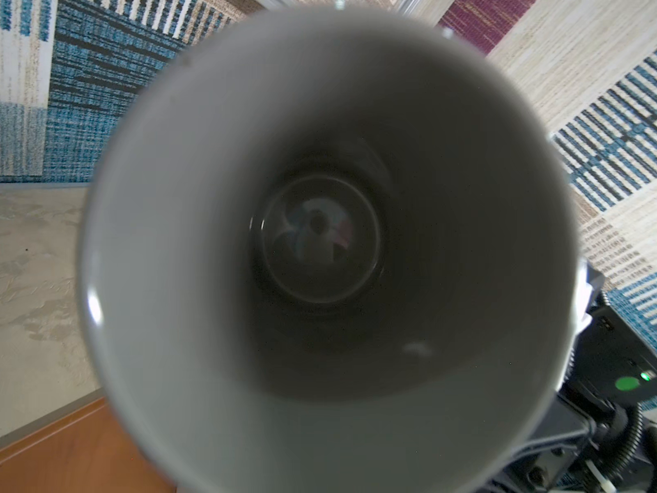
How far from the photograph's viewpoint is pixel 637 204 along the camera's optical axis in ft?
1.62

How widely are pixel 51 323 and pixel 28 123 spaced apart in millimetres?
256

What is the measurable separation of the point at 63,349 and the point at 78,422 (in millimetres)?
80

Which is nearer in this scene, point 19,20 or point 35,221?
point 19,20

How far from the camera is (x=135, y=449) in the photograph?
1.008 feet

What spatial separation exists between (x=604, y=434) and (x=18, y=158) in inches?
29.27

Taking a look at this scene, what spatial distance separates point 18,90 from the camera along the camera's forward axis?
330 mm

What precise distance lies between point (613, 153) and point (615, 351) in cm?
45.2

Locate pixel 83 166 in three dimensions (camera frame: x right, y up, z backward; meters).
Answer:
(-0.410, 0.125, -0.452)

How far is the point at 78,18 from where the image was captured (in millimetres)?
317

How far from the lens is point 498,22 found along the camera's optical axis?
0.55m

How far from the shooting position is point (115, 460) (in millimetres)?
293

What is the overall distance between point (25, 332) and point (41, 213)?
0.17m

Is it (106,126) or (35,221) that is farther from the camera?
(106,126)

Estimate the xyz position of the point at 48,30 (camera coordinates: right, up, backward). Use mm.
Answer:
(-326, 236, -308)

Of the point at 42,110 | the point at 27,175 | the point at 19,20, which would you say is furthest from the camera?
the point at 27,175

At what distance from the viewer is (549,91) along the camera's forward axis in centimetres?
52.6

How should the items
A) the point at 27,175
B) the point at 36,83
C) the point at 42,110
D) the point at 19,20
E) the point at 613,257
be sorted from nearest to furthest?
the point at 19,20 → the point at 36,83 → the point at 42,110 → the point at 27,175 → the point at 613,257

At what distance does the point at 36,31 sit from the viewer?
0.992 ft

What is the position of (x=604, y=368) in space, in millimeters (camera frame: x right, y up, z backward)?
(227, -93, -234)

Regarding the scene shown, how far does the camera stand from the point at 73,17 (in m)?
0.31

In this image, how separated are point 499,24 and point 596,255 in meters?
0.46

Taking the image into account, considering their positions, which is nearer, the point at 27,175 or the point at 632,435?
the point at 632,435
